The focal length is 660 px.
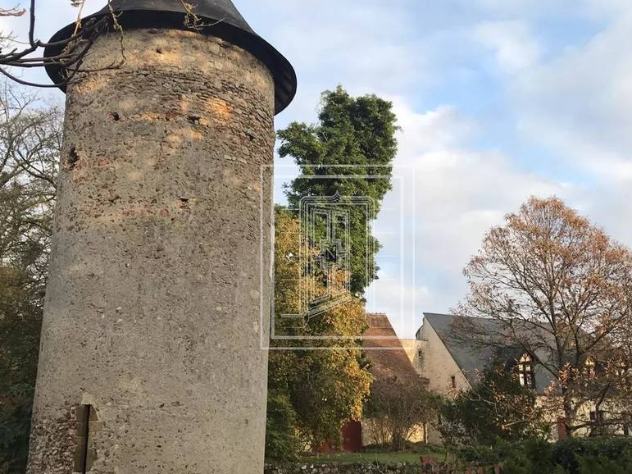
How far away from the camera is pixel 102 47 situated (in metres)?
11.3

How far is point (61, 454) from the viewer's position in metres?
9.69

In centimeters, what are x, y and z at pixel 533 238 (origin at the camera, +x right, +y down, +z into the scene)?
(616, 4, 1845)

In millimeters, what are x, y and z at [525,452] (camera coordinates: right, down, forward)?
(2683, 2751, 8239)

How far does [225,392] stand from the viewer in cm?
1030

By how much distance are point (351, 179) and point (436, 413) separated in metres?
10.6

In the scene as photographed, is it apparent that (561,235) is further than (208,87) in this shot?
Yes

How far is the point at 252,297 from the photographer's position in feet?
36.5

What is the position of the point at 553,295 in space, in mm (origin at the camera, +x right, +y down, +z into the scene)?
(6544, 1613, 17843)

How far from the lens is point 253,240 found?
11358mm

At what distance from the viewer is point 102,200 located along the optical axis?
1055cm

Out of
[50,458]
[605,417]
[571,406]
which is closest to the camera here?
[50,458]

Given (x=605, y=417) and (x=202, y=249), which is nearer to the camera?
(x=202, y=249)

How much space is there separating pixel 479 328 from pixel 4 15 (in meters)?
17.1

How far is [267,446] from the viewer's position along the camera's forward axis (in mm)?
15135

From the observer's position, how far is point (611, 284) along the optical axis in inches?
675

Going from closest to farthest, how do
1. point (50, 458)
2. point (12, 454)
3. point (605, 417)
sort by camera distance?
1. point (50, 458)
2. point (12, 454)
3. point (605, 417)

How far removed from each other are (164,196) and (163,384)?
2919 millimetres

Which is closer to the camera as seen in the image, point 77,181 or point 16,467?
point 77,181

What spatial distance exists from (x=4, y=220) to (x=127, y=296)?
1077 cm

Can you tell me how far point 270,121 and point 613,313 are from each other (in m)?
10.8

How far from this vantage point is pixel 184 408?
984cm

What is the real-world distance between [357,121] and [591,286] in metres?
9.38
